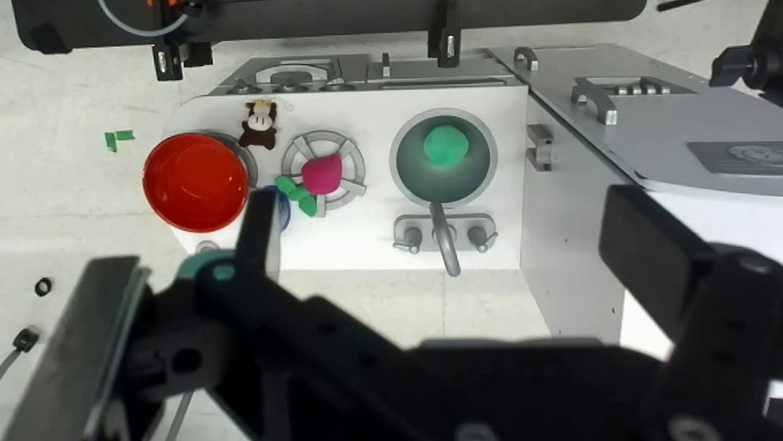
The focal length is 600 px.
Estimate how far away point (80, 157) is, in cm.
150.4
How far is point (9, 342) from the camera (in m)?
1.71
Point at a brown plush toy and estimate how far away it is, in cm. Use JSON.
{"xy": [258, 125], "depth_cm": 89.6}
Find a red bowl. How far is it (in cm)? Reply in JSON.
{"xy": [196, 183], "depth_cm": 94.2}
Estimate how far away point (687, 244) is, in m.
0.13
